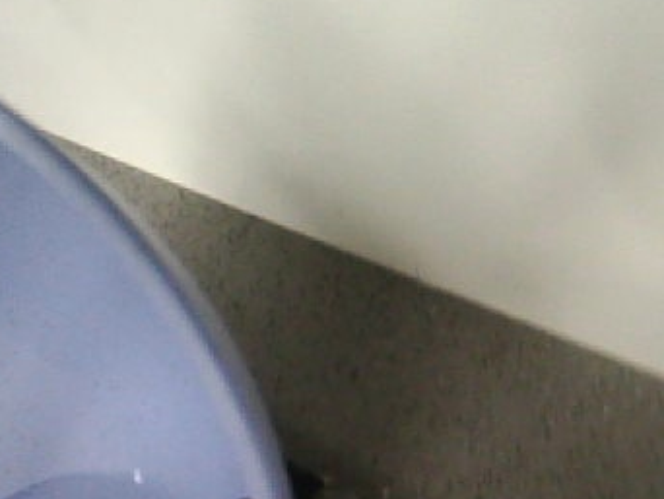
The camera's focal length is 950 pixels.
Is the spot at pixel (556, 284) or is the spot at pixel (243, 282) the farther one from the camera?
The spot at pixel (243, 282)
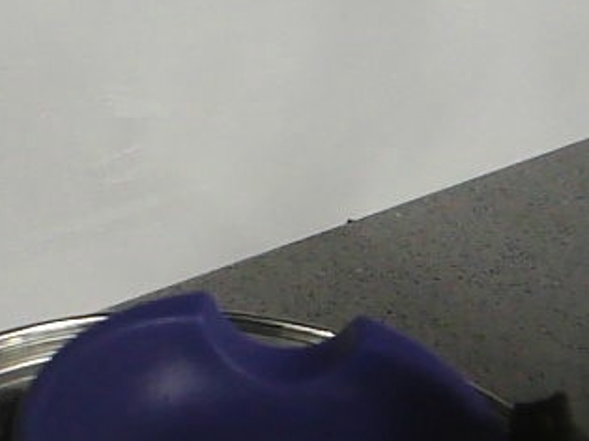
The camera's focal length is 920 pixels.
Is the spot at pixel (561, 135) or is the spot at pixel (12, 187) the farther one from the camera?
The spot at pixel (561, 135)
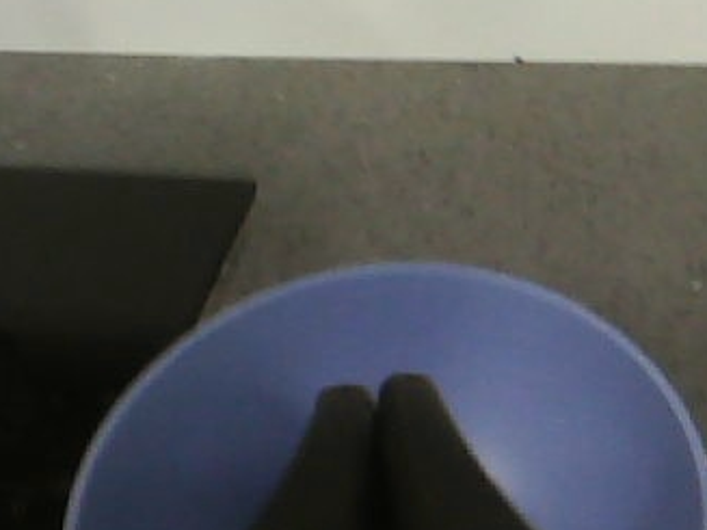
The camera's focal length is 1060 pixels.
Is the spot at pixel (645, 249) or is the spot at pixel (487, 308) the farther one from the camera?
The spot at pixel (645, 249)
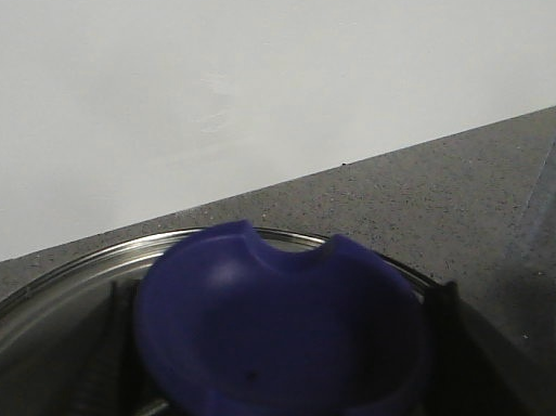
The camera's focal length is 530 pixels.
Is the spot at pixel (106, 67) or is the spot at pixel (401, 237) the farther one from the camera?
The spot at pixel (401, 237)
